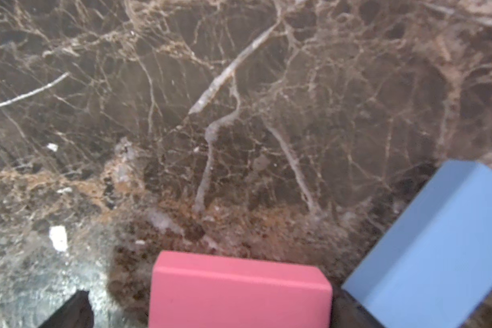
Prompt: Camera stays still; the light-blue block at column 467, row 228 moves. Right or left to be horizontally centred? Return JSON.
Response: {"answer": "left"}

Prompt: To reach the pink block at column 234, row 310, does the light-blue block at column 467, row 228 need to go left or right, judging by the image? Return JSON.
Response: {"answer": "left"}

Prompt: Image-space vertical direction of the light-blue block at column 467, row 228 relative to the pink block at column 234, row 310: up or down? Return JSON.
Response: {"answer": "up"}

